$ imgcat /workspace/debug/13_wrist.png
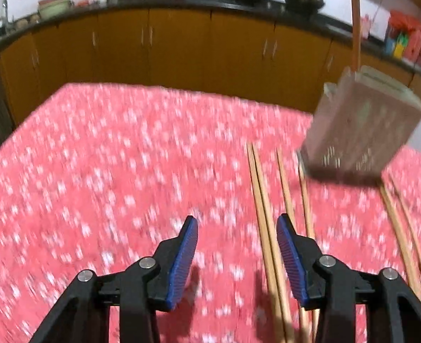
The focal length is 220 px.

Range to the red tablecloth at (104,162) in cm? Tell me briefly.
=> Around 24.2 cm.
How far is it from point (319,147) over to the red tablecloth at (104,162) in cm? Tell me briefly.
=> Just about 25.4 cm.
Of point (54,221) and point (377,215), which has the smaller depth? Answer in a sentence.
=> Point (54,221) is in front.
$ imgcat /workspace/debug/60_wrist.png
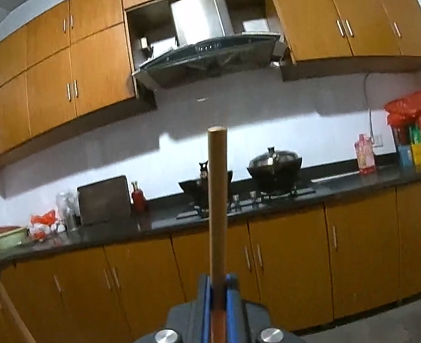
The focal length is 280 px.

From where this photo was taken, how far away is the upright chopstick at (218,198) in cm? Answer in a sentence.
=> I'd say 9.1 cm.
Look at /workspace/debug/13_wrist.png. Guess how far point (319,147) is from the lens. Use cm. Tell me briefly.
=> 22.7 cm from the camera.
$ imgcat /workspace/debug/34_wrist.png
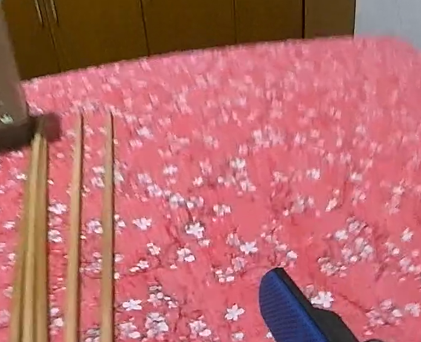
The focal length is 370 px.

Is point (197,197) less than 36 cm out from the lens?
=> yep
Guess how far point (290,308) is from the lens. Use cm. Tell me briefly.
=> Roughly 9.9 cm from the viewpoint.
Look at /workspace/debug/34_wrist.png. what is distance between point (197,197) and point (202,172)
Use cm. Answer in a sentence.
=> I get 3.0 cm.
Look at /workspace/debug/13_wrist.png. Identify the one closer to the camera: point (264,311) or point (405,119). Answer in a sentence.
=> That's point (264,311).
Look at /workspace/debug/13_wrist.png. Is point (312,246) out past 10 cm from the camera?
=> nope
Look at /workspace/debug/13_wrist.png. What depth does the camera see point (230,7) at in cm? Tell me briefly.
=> Roughly 96.9 cm.
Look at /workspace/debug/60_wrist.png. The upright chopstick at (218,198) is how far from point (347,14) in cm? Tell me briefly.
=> Best guess: 185.2 cm.
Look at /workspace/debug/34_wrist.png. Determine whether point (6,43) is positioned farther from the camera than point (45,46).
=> nope
